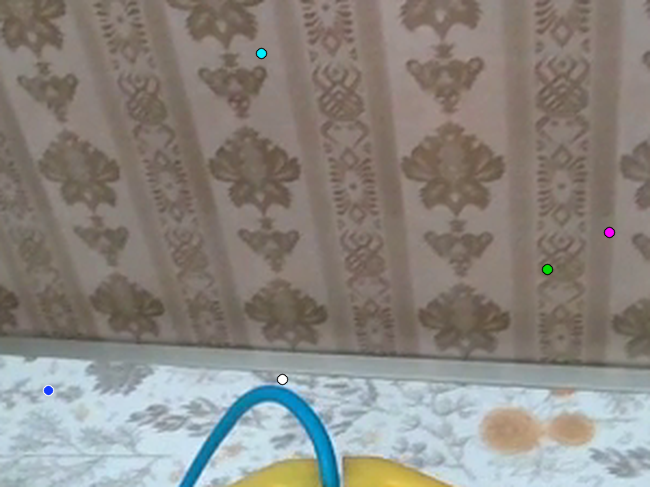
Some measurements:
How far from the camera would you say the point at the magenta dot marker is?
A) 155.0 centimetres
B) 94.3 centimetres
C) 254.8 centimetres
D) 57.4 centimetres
D
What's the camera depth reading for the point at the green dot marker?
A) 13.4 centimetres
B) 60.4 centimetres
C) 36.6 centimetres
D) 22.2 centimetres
B
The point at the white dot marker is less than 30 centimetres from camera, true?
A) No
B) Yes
A
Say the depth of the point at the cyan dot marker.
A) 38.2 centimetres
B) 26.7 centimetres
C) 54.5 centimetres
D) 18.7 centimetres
C
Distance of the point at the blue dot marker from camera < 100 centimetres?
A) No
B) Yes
B
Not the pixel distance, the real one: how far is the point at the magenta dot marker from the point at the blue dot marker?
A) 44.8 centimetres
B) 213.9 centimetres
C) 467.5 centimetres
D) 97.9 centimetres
A
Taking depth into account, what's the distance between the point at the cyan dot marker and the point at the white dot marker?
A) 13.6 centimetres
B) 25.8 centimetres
B
